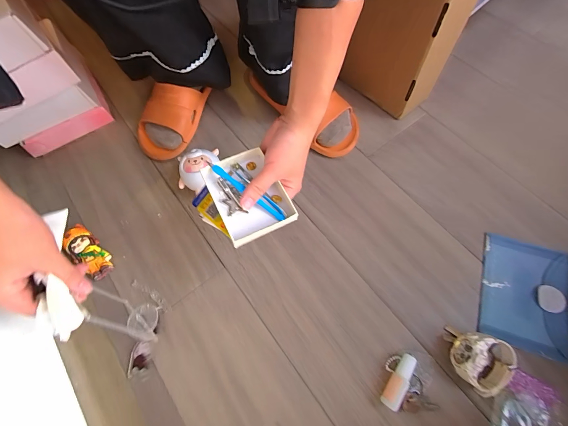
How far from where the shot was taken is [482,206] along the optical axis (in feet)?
1.48

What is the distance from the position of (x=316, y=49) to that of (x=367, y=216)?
0.899 ft

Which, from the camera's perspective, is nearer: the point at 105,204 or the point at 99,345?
the point at 99,345

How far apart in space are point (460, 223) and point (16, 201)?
53.8cm

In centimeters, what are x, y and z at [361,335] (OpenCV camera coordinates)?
(10.2, 16.2, 38.9)

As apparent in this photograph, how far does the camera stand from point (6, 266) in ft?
0.79

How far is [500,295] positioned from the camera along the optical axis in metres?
0.40

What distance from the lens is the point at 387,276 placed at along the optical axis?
420mm

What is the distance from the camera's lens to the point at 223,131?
54.4cm

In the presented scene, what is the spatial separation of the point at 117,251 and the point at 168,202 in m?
0.11

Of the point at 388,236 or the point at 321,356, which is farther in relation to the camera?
the point at 388,236

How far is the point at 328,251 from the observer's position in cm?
43.7

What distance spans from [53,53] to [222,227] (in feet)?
1.25

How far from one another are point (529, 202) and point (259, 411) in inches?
19.20

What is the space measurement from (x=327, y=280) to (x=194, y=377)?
0.21 metres

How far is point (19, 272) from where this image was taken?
0.24 meters

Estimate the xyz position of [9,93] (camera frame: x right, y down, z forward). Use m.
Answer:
(-0.210, -0.092, 0.224)

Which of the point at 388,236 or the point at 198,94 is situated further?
the point at 198,94

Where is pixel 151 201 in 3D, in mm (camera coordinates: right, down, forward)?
(-220, -19, 489)

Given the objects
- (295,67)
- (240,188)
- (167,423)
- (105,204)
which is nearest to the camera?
(295,67)

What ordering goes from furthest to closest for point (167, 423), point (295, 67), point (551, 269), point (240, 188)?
point (551, 269) > point (167, 423) > point (240, 188) > point (295, 67)

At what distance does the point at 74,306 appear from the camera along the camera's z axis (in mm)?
258

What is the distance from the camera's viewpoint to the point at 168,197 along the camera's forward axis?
0.49 meters
